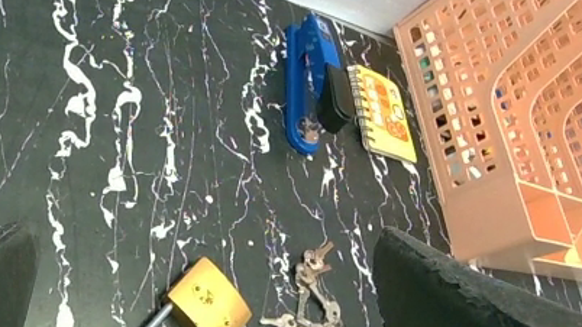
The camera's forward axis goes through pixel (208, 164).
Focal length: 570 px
Report x, y, z in centimeters for the yellow notepad, relative to the camera, with axes x right, y down, z forward.
18.8, -6.9, 62.7
camera frame is x right, y down, z forward. where is the blue stapler, in centimeters?
10.2, -5.9, 51.5
Relative to the camera, what is the 3D location of the brass padlock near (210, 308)? Give three values in centimeters along the axes x right, y down, z forward.
0.2, 9.9, 38.8
